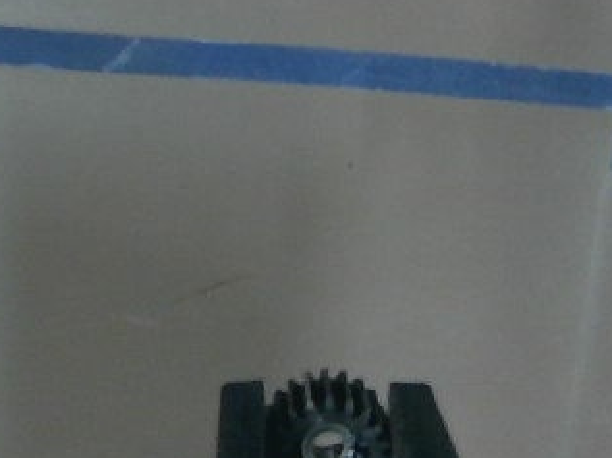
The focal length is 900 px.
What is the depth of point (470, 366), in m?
0.253
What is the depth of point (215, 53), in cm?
23.7
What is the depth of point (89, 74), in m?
0.237
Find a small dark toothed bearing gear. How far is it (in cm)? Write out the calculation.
Location: (325, 422)
Opposite edges: (273, 444), (389, 440)
Size in the image = √((389 − 273)² + (444 − 440)²) = 116 px
Physical size ≈ 1.8 cm
Depth = focal length × physical size ÷ size in the image = 900 × 1.8 ÷ 116 = 14.0 cm
